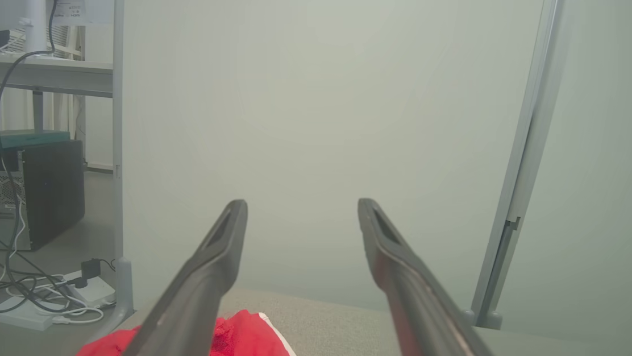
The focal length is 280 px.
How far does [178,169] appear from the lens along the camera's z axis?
0.701 meters

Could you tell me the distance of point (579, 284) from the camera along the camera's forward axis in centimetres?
68.7

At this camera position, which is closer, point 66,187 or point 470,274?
point 470,274

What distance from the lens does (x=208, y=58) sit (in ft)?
2.148

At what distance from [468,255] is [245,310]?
572mm

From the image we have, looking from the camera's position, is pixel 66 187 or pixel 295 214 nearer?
pixel 295 214

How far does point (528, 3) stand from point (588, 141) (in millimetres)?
339

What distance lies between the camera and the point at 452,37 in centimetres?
62.2

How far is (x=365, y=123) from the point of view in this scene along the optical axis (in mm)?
661

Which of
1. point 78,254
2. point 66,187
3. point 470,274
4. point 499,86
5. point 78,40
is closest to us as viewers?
point 499,86

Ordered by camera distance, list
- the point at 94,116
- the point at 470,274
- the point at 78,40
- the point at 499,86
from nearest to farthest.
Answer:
1. the point at 499,86
2. the point at 470,274
3. the point at 78,40
4. the point at 94,116

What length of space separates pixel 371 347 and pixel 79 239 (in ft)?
5.346

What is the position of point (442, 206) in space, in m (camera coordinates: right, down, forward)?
(0.305, 0.069, 0.681)

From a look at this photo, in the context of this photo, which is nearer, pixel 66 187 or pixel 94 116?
pixel 66 187

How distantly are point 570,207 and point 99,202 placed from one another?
252.4cm

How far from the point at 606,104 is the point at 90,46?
3517 millimetres

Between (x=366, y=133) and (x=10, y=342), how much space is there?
3.669 feet

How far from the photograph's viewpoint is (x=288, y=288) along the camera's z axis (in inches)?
28.84

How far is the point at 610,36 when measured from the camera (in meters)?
0.598

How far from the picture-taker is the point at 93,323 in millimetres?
810

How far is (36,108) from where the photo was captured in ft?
4.431

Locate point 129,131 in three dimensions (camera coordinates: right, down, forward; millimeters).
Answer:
(-477, -120, 693)

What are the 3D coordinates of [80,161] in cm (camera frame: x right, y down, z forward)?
(-137.4, -9.9, 155.1)
